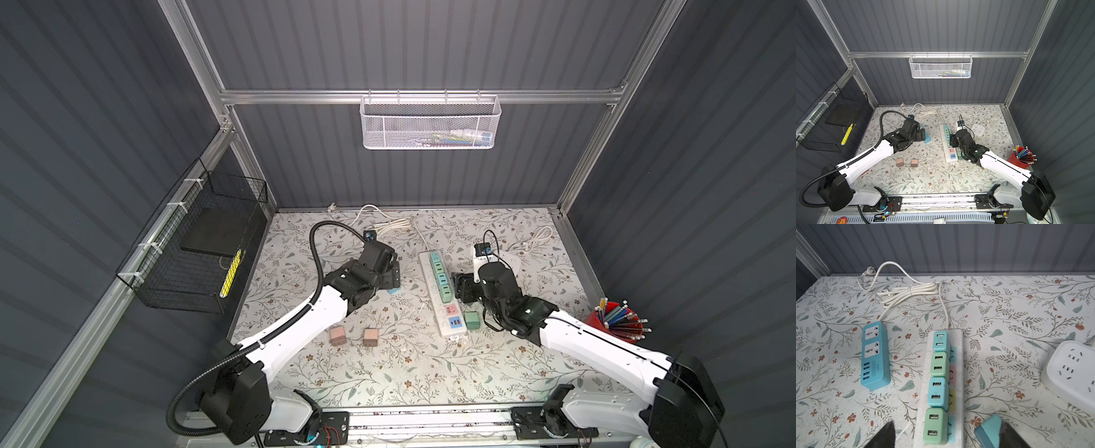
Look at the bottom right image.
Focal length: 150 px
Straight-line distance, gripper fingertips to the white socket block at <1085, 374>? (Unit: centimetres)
26.6 centimetres
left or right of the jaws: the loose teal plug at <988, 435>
Right
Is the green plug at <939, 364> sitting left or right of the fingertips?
Left
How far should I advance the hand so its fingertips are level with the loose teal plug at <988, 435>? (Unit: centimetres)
7.6 centimetres
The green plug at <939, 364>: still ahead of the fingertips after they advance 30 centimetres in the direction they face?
No
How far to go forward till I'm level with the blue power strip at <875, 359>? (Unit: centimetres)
21.2 centimetres
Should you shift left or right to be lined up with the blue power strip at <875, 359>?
Left
